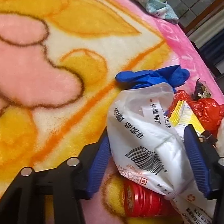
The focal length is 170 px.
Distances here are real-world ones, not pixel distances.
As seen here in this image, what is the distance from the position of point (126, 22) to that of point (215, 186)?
281 mm

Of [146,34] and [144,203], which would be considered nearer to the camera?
[144,203]

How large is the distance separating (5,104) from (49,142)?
0.048 m

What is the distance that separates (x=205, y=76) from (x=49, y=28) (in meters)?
0.345

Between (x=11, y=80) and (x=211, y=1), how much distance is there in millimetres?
2517

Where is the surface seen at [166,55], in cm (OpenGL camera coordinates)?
(9.9, 10.4, -27.9)

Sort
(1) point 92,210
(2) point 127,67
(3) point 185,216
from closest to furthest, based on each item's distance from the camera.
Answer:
(3) point 185,216 → (1) point 92,210 → (2) point 127,67

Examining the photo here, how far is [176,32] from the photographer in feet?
1.237

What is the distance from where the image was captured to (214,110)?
18.9cm

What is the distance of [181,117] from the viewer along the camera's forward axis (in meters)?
0.177

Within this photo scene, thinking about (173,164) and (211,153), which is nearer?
(211,153)

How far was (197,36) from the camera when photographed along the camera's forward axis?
1.770m

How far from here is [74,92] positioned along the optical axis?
0.155 meters

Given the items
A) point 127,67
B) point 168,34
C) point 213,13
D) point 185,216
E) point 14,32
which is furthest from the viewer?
point 213,13

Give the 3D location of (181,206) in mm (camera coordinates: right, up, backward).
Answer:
(45, -70, -96)

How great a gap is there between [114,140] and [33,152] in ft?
0.210

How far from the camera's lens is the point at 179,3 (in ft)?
6.213

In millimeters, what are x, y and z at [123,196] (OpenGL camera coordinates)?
(7, -74, -131)

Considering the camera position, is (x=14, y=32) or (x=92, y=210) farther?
(x=14, y=32)

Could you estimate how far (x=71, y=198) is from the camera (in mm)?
63

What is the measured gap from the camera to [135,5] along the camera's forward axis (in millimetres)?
321

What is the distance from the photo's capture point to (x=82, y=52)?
0.181 m

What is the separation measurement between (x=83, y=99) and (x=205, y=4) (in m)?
2.468
